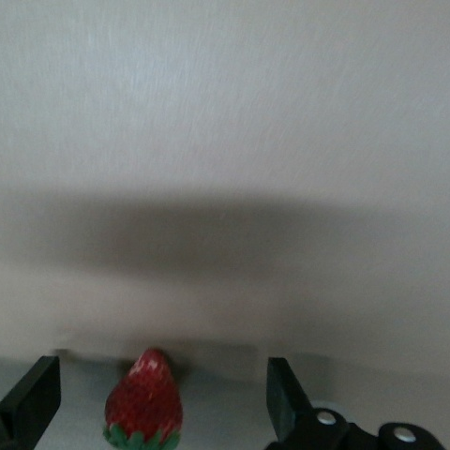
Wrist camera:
**Figure out the distance from the fingertips to the strawberry seen at (x=142, y=408). Measure in metres. Roughly is fine.**
Around 0.03 m

